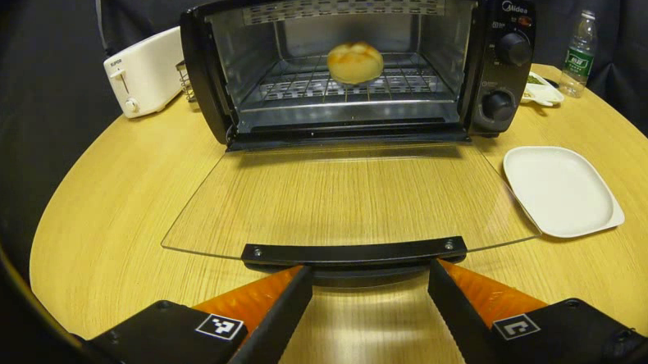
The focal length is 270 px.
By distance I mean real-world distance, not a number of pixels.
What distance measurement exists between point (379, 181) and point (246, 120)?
0.176m

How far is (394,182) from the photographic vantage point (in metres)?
0.255

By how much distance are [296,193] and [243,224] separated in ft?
0.213

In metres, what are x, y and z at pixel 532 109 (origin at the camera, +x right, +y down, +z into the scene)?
(0.335, -0.128, 0.310)

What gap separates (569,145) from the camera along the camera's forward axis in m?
0.240

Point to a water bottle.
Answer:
(579, 54)

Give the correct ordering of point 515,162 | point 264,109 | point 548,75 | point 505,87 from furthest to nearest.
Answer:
1. point 548,75
2. point 264,109
3. point 515,162
4. point 505,87

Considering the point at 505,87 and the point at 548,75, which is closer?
the point at 505,87

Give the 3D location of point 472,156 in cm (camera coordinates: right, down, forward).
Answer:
(16.8, -3.1, 26.3)

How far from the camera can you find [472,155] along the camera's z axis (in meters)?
0.264

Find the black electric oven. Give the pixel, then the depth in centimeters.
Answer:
[500, 79], 19.4 centimeters

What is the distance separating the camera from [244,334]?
0.260ft

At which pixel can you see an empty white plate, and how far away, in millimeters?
[562, 189], 195 millimeters

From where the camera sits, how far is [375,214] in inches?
9.12

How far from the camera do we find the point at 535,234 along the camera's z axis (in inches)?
6.91

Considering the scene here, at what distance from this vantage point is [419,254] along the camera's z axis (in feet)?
0.509

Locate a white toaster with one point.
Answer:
(143,70)

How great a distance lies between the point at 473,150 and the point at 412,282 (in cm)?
19.2

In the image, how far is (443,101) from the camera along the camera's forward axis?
0.248 metres

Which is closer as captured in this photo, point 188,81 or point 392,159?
point 392,159

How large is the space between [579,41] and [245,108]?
58.2 cm
